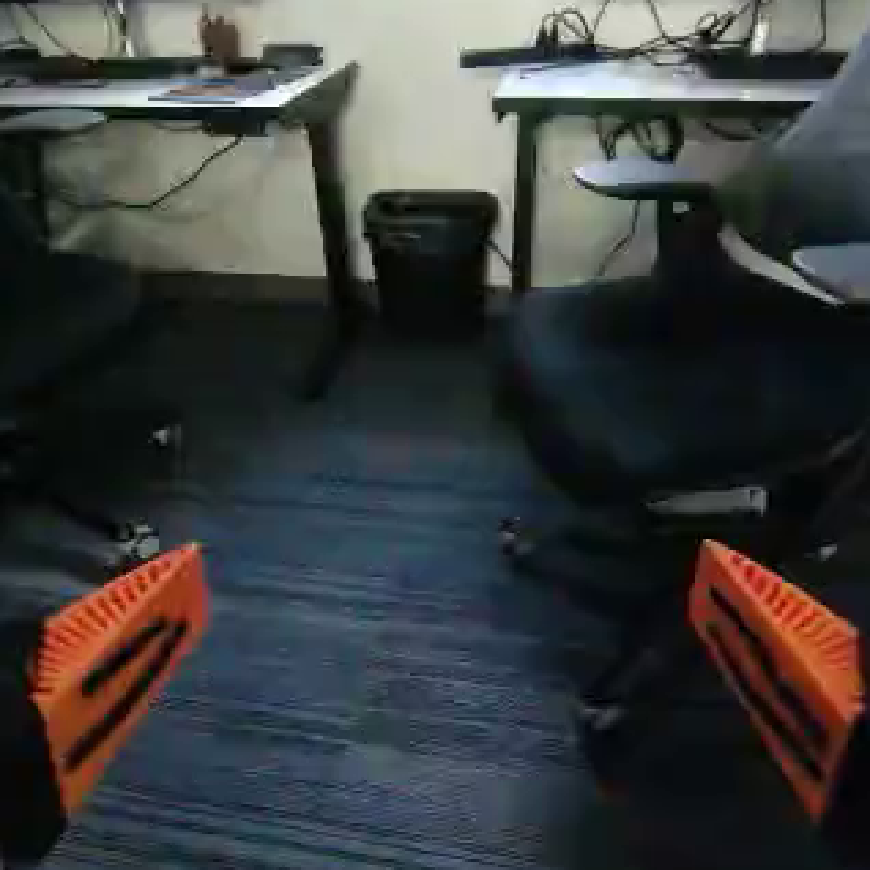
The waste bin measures 32cm across.
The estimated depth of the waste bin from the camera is 183cm.
